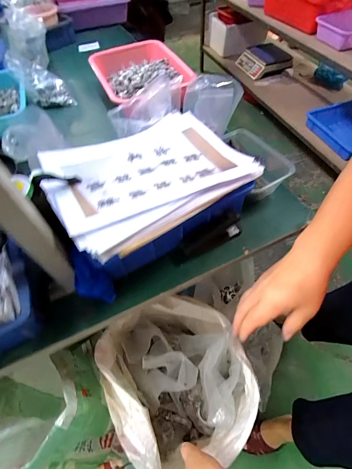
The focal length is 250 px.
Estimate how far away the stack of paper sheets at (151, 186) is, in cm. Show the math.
Edges: (76, 248), (254, 159)
Actual span ≈ 31.8 cm
Apparent span = √((254 - 76)² + (248 - 159)²) = 199 px
Depth = focal length × actual span / apparent span = 250 × 31.8 / 199 = 39.9 cm
